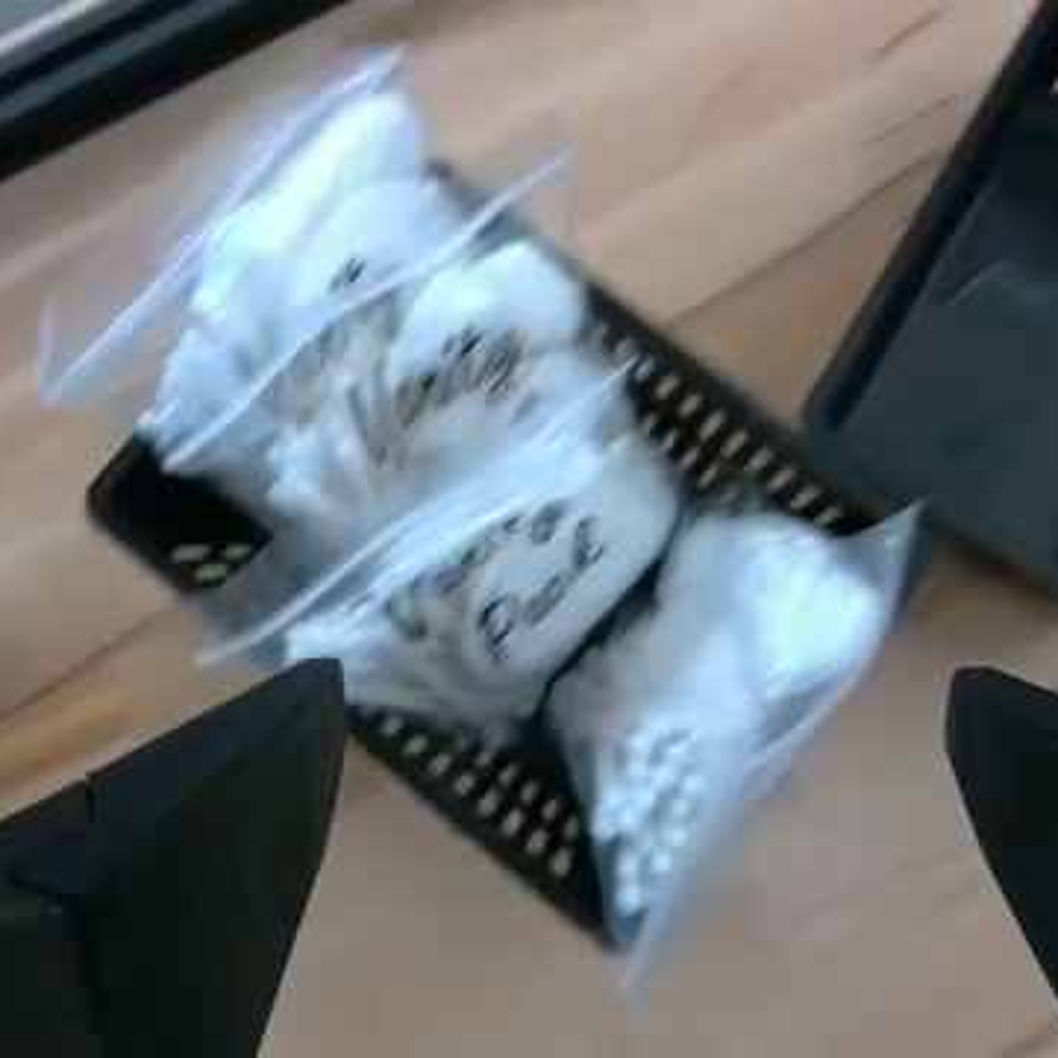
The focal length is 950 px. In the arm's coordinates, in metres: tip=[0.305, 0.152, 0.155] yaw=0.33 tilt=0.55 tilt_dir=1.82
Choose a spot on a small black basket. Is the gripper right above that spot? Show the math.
Small black basket: at (495, 809)
Spot straight below the gripper: (590, 719)
Gap right in the picture ≈ -0.020 m
Gap up in the picture ≈ -0.019 m
Picture right, in the arm's axes = (cos(yaw), sin(yaw)) = (cos(0.33), sin(0.33)) = (0.946, 0.324)
Picture up, in the arm's axes = (-sin(yaw), cos(yaw)) = (-0.324, 0.946)
Move = gap right × picture right + gap up × picture up = -0.020 × (0.946, 0.324) + (-0.019) × (-0.324, 0.946) = (-0.013, -0.024) m
Goal = tip + move = (0.305, 0.152) + (-0.013, -0.024) = (0.292, 0.128) m
Distance to move = √((-0.013)² + (-0.024)²) = 0.027 m
Lined up (within 0.02 m)? 0.027 ≥ 0.02, so no
